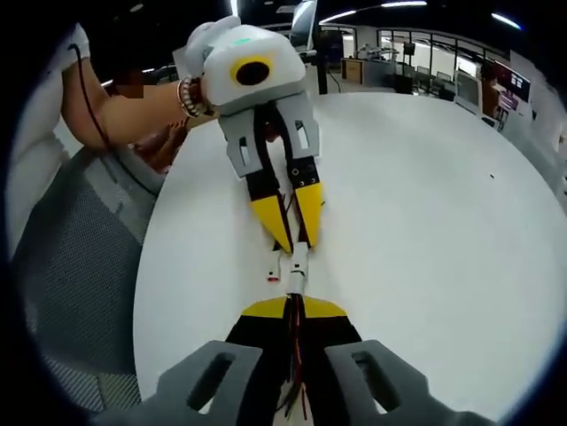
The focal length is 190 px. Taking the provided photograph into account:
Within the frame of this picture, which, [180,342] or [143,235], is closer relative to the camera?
[180,342]

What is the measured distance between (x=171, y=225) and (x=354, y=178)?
0.25 metres

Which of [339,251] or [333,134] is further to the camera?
[333,134]

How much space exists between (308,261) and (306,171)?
0.249 ft

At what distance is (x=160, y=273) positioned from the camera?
167 millimetres

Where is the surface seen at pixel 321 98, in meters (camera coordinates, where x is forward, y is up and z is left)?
(0.495, 0.367, -0.096)

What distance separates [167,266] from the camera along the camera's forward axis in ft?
0.56

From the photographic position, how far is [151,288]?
0.507 ft

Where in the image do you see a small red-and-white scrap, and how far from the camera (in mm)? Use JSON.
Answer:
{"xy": [272, 277], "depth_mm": 152}

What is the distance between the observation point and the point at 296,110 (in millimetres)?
138

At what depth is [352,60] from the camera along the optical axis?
3.26 metres

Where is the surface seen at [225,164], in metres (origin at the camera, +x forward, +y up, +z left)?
(0.287, 0.084, 0.106)

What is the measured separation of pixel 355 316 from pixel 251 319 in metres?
0.08

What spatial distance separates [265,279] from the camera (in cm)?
15.4

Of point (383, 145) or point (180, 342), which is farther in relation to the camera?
point (383, 145)

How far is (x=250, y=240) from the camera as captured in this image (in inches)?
7.22

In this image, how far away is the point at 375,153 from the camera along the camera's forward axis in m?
0.26

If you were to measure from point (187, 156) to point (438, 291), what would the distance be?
0.46m

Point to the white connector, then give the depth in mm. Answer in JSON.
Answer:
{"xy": [297, 263], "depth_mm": 142}
